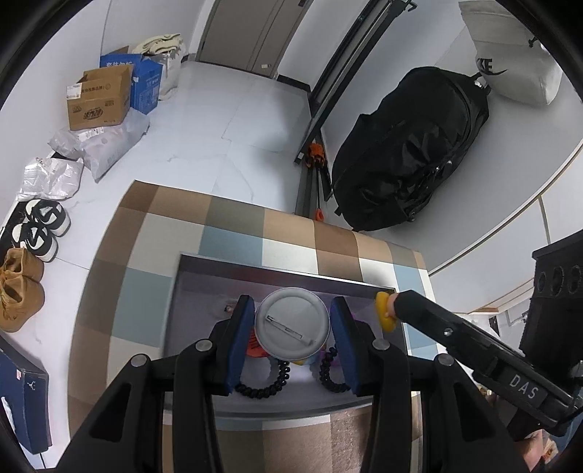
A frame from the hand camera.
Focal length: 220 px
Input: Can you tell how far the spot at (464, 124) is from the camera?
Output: 10.3 in, roughly.
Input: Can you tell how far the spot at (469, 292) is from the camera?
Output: 23.0 in, roughly.
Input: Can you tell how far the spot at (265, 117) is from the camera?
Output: 49.0 in, roughly.
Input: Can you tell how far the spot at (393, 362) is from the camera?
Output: 2.5 in, roughly.
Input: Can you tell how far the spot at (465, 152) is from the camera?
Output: 12.6 in, roughly.
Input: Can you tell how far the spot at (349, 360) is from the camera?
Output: 3.0 in, roughly.
